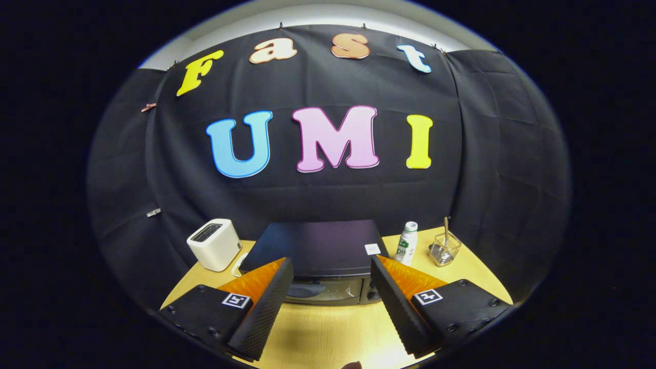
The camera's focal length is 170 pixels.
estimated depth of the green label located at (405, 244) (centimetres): 43
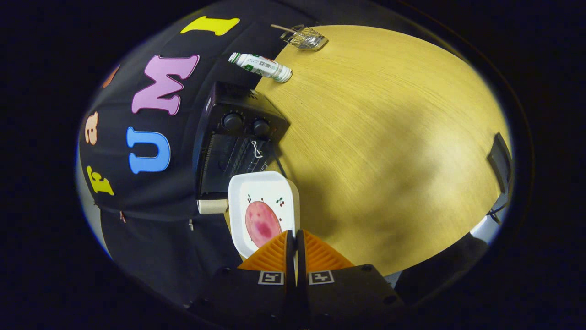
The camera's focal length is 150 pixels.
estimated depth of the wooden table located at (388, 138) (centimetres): 19
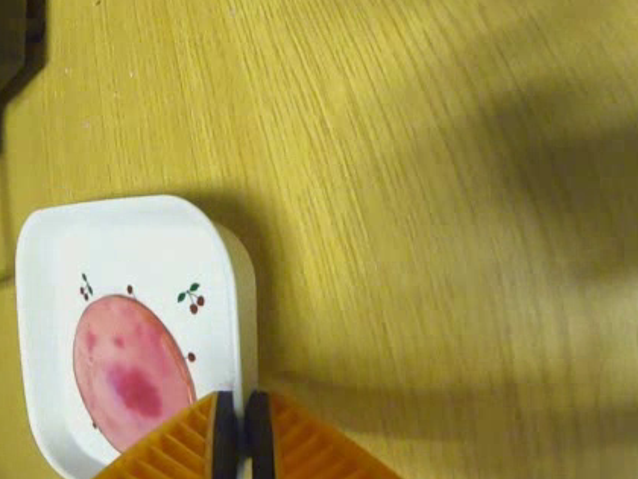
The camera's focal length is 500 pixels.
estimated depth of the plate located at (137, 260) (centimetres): 19
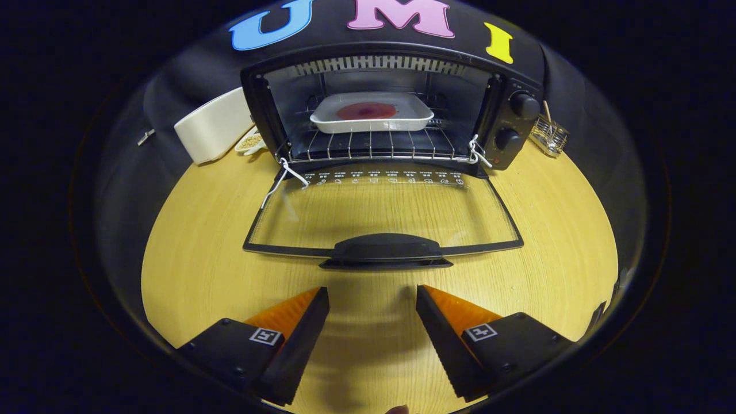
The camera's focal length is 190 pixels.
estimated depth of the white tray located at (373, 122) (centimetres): 18
